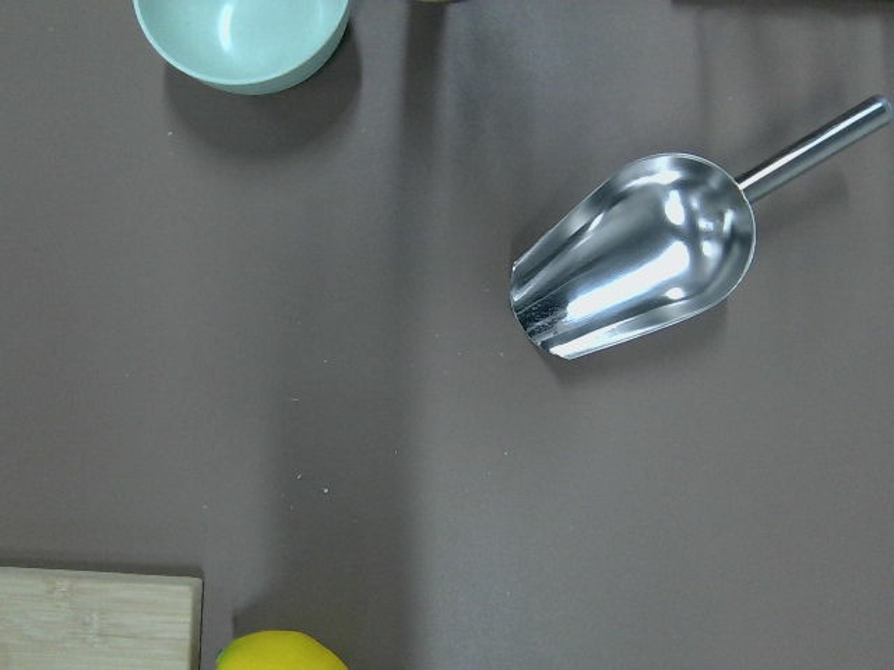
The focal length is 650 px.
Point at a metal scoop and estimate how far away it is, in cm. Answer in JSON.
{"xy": [657, 244], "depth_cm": 38.6}
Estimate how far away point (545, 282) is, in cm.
40.0
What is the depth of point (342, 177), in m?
0.431
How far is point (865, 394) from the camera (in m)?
0.405
